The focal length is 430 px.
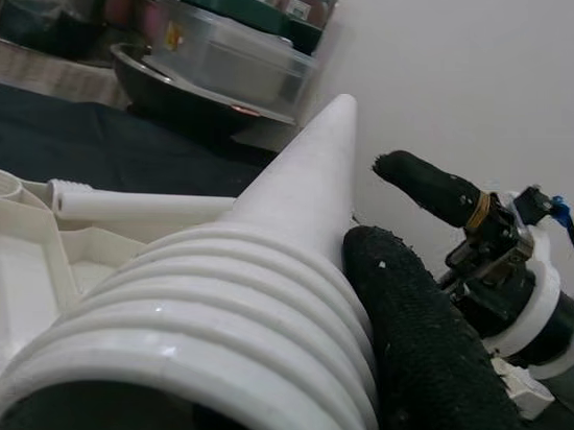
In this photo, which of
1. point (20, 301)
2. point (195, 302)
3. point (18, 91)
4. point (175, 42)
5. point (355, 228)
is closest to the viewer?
point (195, 302)

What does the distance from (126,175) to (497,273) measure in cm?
42.1

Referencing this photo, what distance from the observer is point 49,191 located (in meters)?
0.355

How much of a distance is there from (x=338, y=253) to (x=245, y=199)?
0.026m

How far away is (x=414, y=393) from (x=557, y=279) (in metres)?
0.220

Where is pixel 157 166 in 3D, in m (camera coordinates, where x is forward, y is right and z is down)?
(0.564, -0.171, -0.064)

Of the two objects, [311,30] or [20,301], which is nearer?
[20,301]

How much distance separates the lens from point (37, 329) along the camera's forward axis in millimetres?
264

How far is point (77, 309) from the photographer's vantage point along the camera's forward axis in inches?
2.58

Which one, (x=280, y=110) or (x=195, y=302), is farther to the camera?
(x=280, y=110)

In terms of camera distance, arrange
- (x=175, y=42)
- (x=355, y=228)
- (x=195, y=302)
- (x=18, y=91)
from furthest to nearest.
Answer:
(x=175, y=42), (x=18, y=91), (x=355, y=228), (x=195, y=302)

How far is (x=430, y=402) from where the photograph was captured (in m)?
0.060

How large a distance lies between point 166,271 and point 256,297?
0.016m

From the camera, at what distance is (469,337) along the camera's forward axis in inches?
2.55

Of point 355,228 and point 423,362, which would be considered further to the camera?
point 355,228

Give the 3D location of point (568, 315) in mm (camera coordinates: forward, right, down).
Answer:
(233, 159, 57)

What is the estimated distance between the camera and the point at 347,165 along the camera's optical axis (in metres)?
0.155

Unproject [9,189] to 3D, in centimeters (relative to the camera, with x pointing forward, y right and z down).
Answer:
(34.6, -22.2, -2.1)

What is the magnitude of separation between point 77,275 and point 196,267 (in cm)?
31.2

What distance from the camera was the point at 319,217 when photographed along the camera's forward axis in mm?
93

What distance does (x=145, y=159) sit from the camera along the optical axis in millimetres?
571

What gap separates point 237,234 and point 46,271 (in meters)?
0.291

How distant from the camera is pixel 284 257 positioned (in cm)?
6.7
